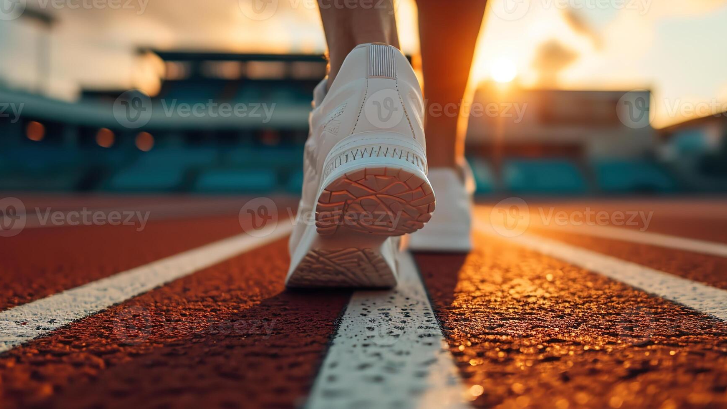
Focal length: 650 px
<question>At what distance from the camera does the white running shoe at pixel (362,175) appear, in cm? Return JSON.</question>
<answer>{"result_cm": 43.0}</answer>
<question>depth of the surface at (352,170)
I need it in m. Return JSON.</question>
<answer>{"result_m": 0.429}</answer>
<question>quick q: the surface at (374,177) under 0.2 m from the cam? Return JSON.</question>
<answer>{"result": false}</answer>
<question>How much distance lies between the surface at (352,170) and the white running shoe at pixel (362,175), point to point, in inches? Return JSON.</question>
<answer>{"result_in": 0.3}</answer>
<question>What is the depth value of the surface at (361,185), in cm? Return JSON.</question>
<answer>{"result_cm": 43.2}</answer>
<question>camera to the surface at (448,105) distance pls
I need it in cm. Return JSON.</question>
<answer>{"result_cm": 60.8}</answer>
